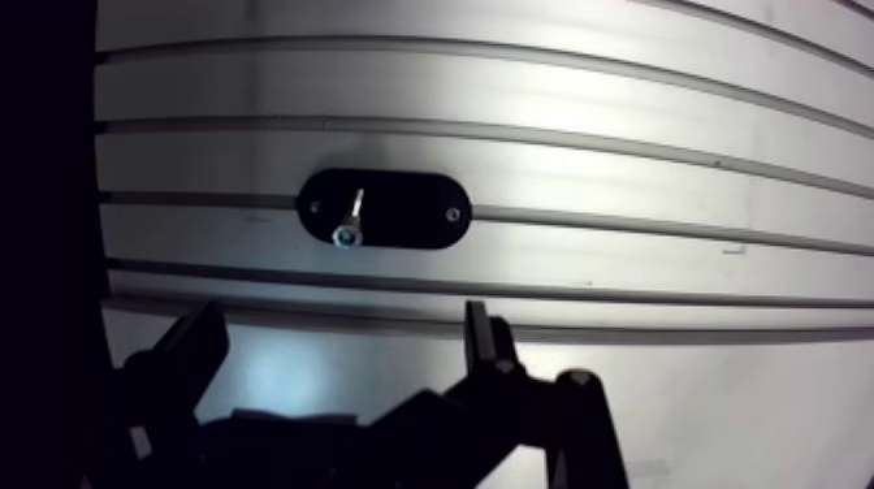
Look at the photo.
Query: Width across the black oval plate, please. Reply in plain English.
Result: Width-wise, the black oval plate comes in at 0.045 m.
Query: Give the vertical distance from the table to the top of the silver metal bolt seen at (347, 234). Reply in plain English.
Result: Measured up from the table, the highest point of the silver metal bolt seen at (347, 234) is at 0.056 m.
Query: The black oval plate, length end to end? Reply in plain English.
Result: The longest measurement of the black oval plate is around 0.105 m.
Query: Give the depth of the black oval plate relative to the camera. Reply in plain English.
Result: From where the picture was taken, the black oval plate is about 0.291 m away.
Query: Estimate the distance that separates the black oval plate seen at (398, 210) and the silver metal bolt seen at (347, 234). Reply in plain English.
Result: Taking depth into account, the black oval plate seen at (398, 210) and the silver metal bolt seen at (347, 234) are 0.045 m apart.
